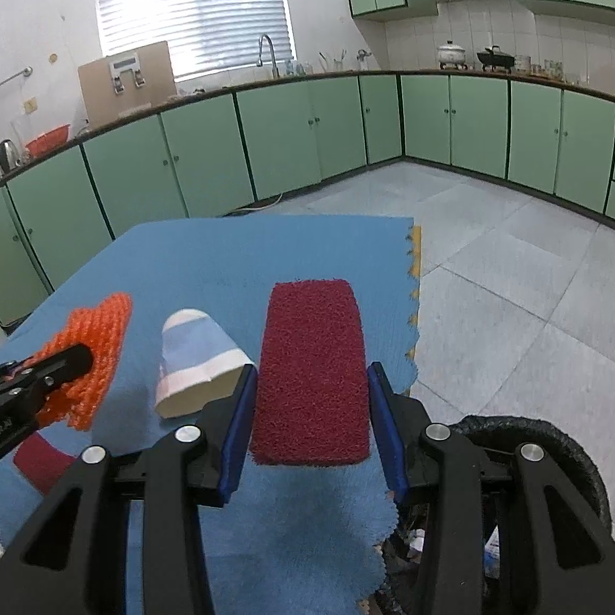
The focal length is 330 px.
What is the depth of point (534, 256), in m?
1.190
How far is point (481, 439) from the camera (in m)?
0.381
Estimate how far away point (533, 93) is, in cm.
134.8
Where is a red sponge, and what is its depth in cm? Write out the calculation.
Location: (312, 380)
Endpoints: (259, 374), (365, 372)
Size in pixels = sqrt((365 - 259)^2 + (374 - 372)^2) = 106 px
Actual size ≈ 3.9 cm
Distance from the camera = focal length * actual size / size in pixels = 330 * 3.9 / 106 = 12.1 cm
